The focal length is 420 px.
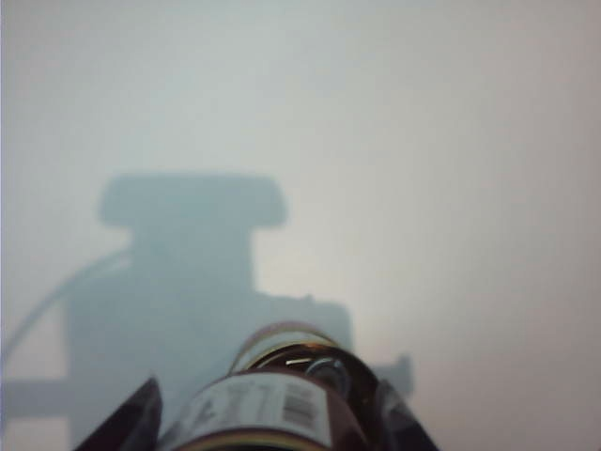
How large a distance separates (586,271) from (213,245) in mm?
190

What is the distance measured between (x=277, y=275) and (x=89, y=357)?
0.294 ft

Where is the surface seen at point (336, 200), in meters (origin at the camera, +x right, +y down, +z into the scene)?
(0.014, -0.013, 0.212)

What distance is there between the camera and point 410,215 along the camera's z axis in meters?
0.21

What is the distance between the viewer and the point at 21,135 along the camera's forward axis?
199 millimetres

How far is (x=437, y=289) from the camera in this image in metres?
0.21

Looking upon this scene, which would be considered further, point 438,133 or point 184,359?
point 438,133

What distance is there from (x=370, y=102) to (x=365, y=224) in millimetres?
64

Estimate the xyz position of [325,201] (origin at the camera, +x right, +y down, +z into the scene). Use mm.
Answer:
(8, -12, 211)

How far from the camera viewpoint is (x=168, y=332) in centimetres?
19.4

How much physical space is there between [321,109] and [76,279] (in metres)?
0.14

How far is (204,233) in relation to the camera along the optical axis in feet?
0.66

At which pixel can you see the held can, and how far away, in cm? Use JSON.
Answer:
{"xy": [267, 405], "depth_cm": 8.4}

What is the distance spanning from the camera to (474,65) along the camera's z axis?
0.762ft

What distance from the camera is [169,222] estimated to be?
0.20 meters

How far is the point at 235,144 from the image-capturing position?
0.691 ft

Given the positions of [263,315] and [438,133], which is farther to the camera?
[438,133]
